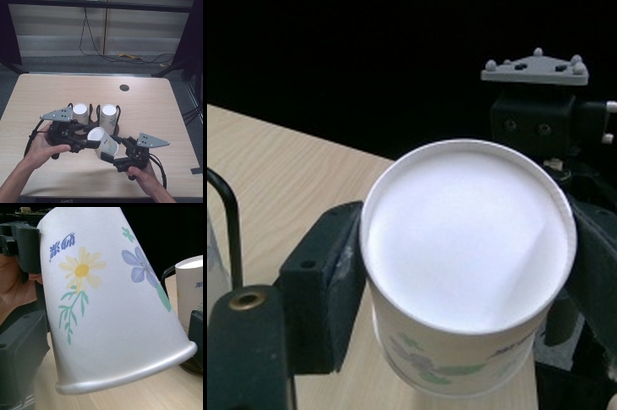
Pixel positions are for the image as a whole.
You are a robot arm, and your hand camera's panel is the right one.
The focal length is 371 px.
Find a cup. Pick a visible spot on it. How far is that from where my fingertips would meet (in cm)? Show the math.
Where the fingertips would meet: pixel (463, 226), depth ≈ 11.2 cm
Cup: pixel (469, 256), depth ≈ 8.5 cm
Forward = object depth − fingertip depth = 8.5 − 11.2 = -2.7 cm
Right of the fingertips ≈ -0.1 cm
Down from the fingertips ≈ 0.5 cm
Total distance = √(forward² + right² + down²) = √((-2.7)² + (-0.1)² + 0.5²) = 2.7 cm
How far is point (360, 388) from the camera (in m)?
0.258
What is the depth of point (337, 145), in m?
0.538
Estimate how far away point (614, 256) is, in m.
0.070
